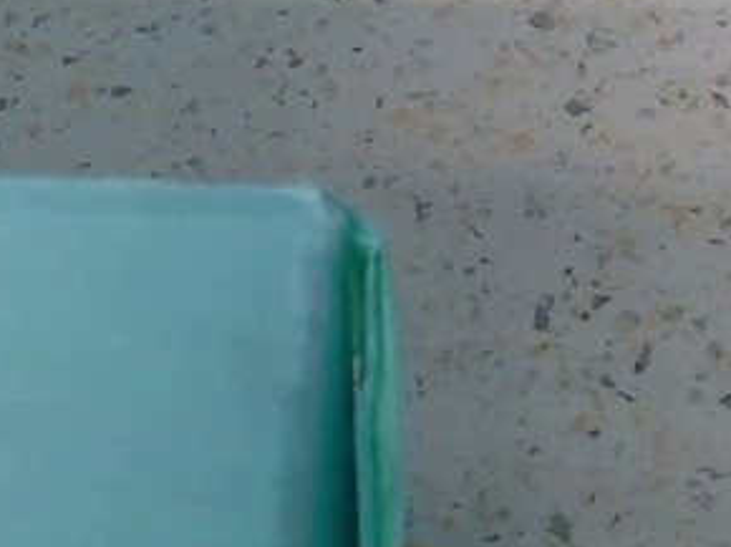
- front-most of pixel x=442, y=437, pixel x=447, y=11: pixel x=442, y=437
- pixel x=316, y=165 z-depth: 163 mm
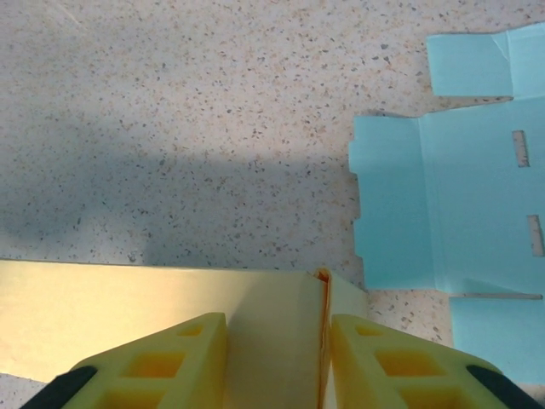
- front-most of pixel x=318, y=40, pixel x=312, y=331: pixel x=312, y=331
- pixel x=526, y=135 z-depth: 170 mm
